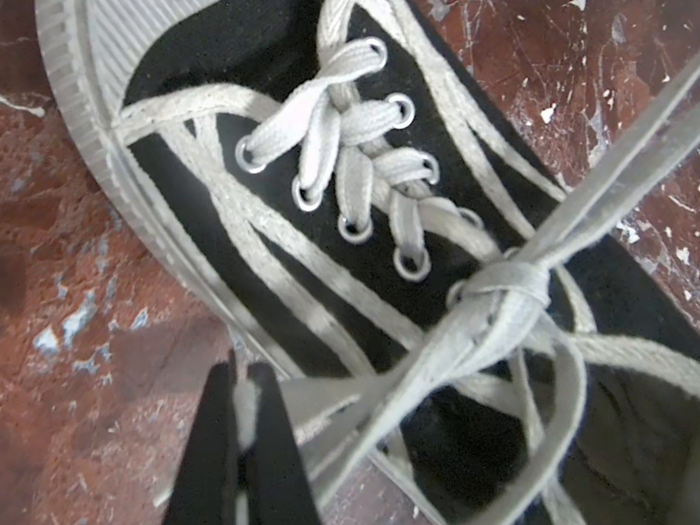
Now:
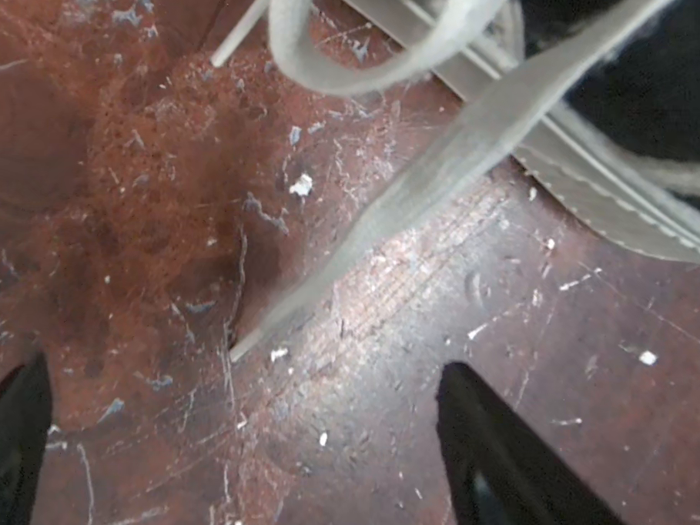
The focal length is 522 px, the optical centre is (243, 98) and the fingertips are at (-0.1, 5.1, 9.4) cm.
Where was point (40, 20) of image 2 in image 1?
[4, 371]
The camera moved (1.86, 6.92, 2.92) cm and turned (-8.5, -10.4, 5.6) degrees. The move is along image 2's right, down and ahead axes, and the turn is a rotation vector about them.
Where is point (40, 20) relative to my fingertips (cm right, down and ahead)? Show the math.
Same point in image 1: (4, 371)
Lens distortion: small
Corrected for the turn = (4, 371) rotated by (8.5, 10.4, -5.6) degrees = (142, 281)
Shift in y = 281 - 20 = 261 px
Pixels from centre = 281 - 98 = 183 px
Depth = (focal length × move down - pixels from centre × move ahead) / shift = (522 × 6.92 - 183 × 2.92) / 261 = (3612.24 - 534.36) / 261 = 3077.88 / 261 = 11.8 cm
Right of the camera = (x - centre x) × depth / focal length = (40 - 243) × 11.8 / 522 = -4.6 cm
Down from the camera = (y - centre y) × depth / focal length = (20 - 98) × 11.8 / 522 = -1.8 cm
Offset = (right, down, depth) - fingertips = (-4.6, -1.8, 11.8) - (-0.1, 5.1, 9.4) = (-4.5, -6.9, 2.4) cm
Between the fingers? no
